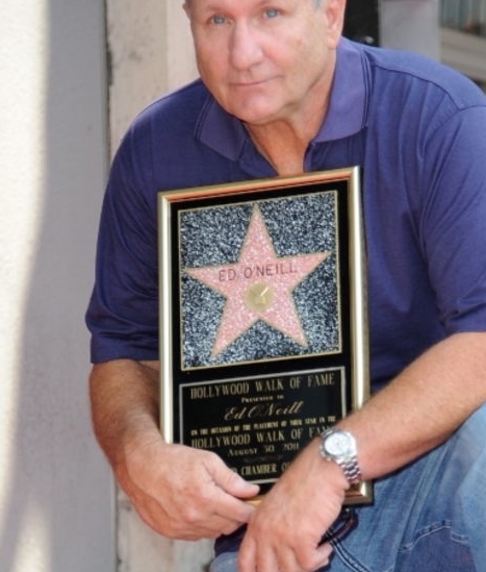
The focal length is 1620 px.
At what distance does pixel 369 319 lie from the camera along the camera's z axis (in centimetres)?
228

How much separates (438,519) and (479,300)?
0.32m

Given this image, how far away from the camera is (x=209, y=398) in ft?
7.32

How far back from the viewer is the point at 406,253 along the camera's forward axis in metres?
2.25

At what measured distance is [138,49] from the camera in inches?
154

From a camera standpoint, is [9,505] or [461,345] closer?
[461,345]

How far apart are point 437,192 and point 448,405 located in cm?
30

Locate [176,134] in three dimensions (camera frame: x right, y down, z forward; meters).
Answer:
(-0.10, -0.22, 2.42)

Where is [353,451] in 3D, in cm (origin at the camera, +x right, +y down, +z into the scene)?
(14, 21, 203)

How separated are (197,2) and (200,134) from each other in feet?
0.74

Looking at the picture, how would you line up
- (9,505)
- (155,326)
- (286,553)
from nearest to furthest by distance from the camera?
(286,553) < (155,326) < (9,505)

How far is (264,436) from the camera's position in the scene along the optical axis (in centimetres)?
219

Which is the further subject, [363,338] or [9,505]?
[9,505]

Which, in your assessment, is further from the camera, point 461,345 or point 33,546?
point 33,546

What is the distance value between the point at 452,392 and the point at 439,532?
26cm

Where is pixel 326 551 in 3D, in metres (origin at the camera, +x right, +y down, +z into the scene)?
(0.10, 0.33, 2.02)

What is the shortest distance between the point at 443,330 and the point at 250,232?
12.5 inches

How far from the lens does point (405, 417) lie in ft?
6.69

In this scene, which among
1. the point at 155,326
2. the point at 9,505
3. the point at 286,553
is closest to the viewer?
the point at 286,553

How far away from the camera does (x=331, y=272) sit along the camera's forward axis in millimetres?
2198

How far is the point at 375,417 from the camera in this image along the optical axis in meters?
2.05

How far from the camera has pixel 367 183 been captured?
226 centimetres

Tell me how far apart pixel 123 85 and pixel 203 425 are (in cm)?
186
